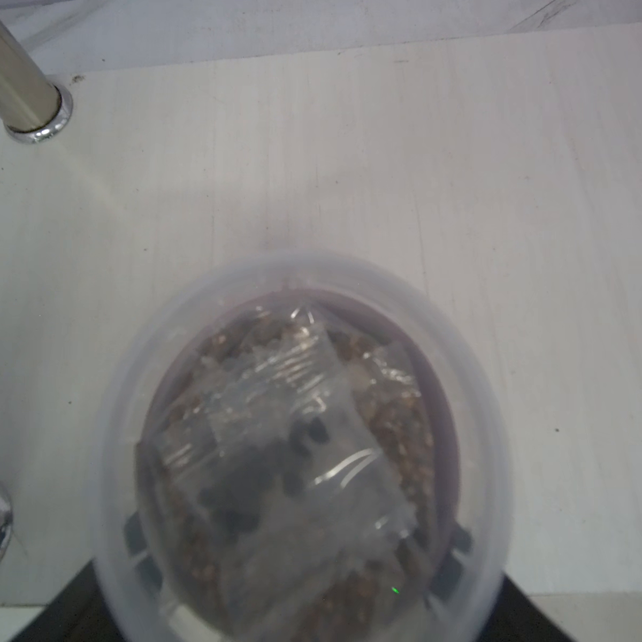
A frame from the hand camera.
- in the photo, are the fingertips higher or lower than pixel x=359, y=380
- The fingertips are lower in the photo.
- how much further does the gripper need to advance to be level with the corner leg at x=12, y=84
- Around 0.101 m to go.
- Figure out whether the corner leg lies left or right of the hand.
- Left, that's it.
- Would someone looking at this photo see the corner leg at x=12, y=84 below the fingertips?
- No.
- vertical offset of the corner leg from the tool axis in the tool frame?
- Looks like 0.100 m up.
